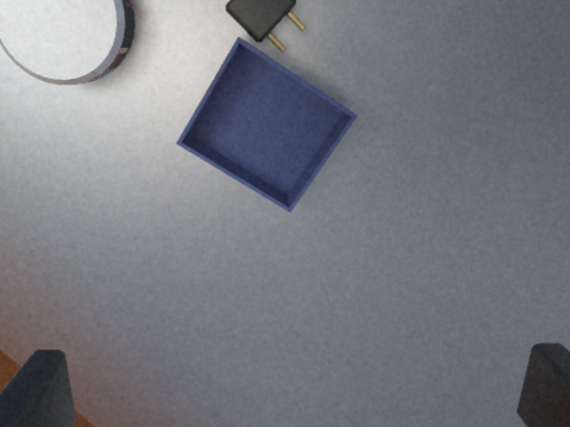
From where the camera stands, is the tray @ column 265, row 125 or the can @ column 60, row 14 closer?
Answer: It looks like the can is nearer.
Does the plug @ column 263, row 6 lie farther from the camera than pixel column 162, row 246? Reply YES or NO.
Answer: NO
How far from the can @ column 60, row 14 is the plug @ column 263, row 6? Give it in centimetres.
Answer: That's roughly 12.8 centimetres.
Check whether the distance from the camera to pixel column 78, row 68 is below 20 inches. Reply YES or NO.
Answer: YES
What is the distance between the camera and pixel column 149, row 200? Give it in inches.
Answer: About 14.6 inches.
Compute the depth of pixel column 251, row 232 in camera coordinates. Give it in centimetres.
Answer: It's 38.4 centimetres away.
